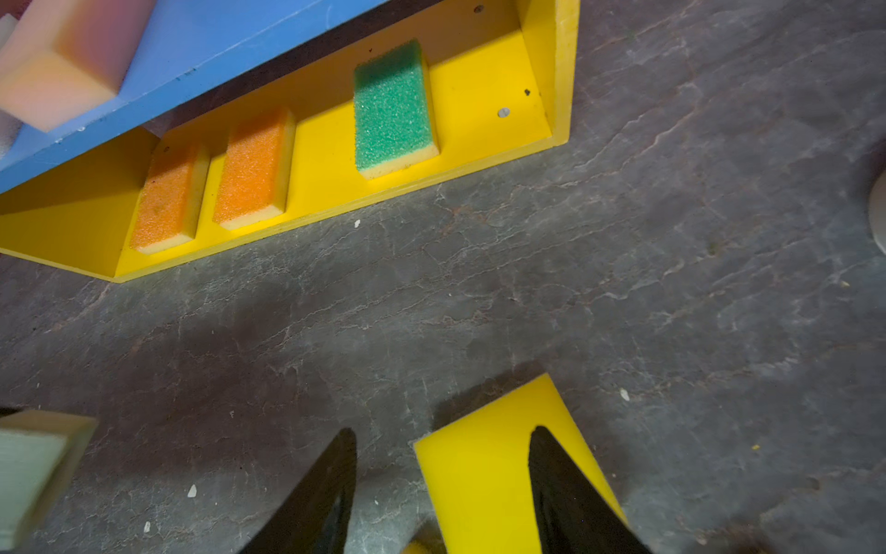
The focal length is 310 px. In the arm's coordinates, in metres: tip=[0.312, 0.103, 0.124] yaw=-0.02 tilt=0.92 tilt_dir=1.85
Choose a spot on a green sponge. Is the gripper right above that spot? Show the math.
Green sponge: at (392, 91)
Where the gripper would land: (488, 429)
Offset right in the picture ≈ -0.066 m
Offset up in the picture ≈ 0.250 m
Picture right, in the arm's axes = (cos(yaw), sin(yaw)) = (cos(-0.02), sin(-0.02)) = (1.000, -0.020)
Picture up, in the arm's axes = (-sin(yaw), cos(yaw)) = (0.020, 1.000)
Move = offset right × picture right + offset up × picture up = -0.066 × (1.000, -0.020) + 0.250 × (0.020, 1.000) = (-0.061, 0.251) m
Goal = tip + move = (0.312, 0.103) + (-0.061, 0.251) = (0.251, 0.354) m
Distance to move = √((-0.061)² + 0.251²) = 0.258 m
Lined up (within 0.02 m)? 0.258 ≥ 0.02, so no
